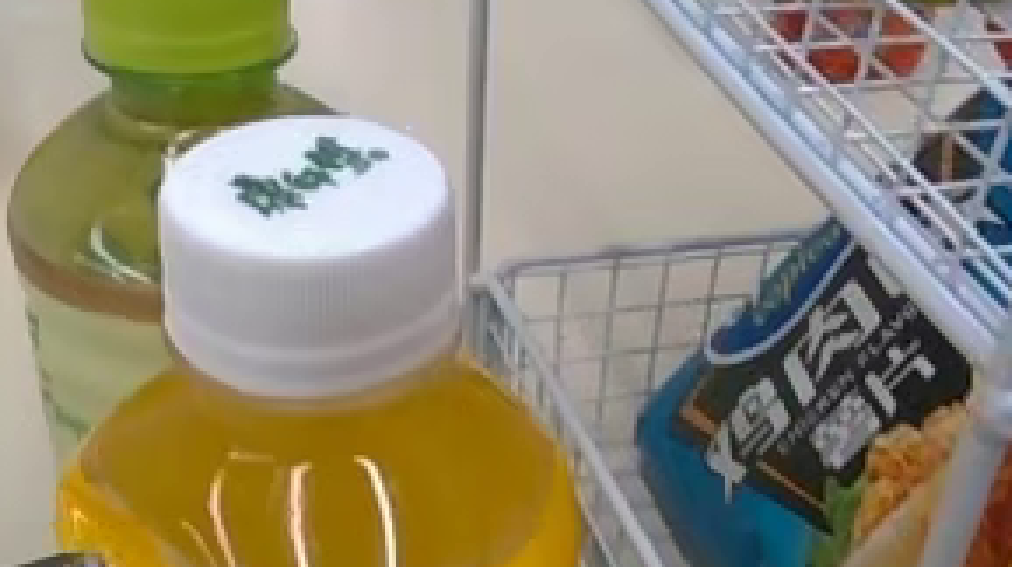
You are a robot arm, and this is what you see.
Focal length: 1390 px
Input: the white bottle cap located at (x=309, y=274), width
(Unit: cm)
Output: My estimate is 2.6 cm.
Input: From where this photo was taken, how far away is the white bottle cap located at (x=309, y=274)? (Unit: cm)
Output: Around 12.1 cm.
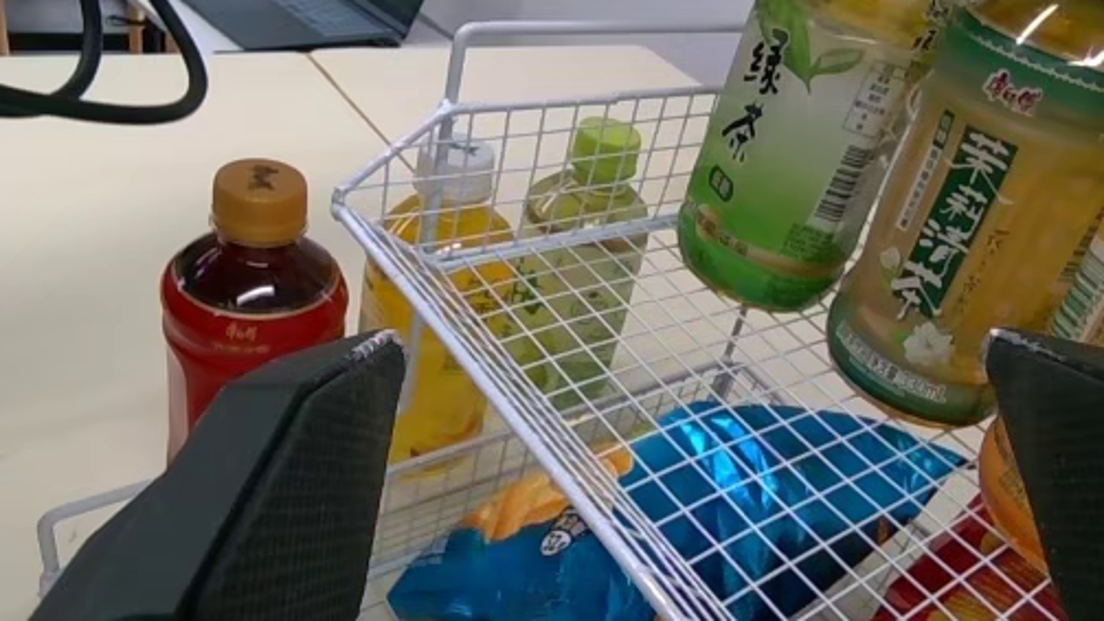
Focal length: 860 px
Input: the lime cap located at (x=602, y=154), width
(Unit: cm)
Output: My estimate is 3.1 cm.
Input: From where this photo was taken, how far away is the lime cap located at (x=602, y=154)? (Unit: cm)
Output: Around 37.3 cm.
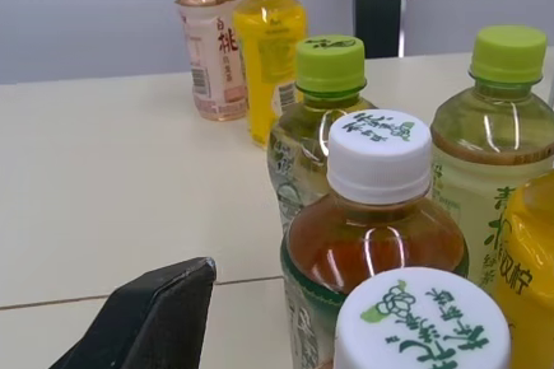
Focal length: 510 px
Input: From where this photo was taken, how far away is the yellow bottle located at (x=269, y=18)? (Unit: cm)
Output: Around 38.5 cm.
